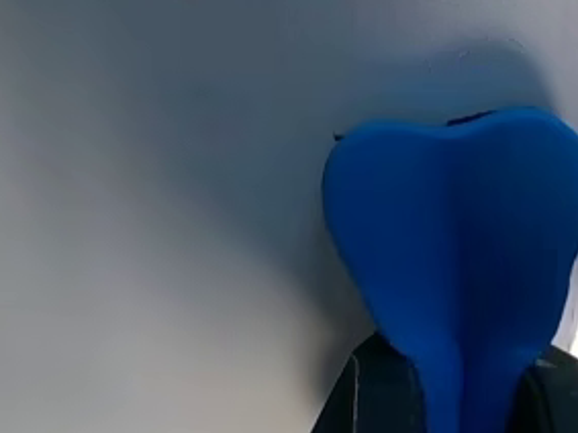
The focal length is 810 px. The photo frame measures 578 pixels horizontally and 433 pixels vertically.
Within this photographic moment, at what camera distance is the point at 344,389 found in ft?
0.34

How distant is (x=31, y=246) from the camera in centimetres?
13.8

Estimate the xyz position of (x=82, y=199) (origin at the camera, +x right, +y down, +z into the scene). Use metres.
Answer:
(-0.032, -0.002, 0.133)

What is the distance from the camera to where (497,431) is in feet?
0.35

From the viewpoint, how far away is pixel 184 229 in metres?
0.13

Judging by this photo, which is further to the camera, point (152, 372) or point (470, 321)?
point (152, 372)

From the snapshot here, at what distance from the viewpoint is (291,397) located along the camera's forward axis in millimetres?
143

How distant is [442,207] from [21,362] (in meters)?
0.08

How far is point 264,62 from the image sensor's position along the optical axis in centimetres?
12.1

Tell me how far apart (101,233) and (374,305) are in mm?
51

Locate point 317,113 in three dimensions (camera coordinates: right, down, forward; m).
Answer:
(0.005, -0.015, 0.123)

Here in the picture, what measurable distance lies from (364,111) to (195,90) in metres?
0.03

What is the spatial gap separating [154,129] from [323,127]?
0.03 metres

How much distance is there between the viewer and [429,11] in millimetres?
115

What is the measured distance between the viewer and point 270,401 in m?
0.14

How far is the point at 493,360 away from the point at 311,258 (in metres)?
0.04

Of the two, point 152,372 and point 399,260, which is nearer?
point 399,260

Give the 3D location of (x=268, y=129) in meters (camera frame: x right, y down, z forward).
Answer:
(-0.003, -0.013, 0.125)

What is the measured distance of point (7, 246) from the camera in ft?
0.45

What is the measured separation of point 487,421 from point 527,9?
58mm
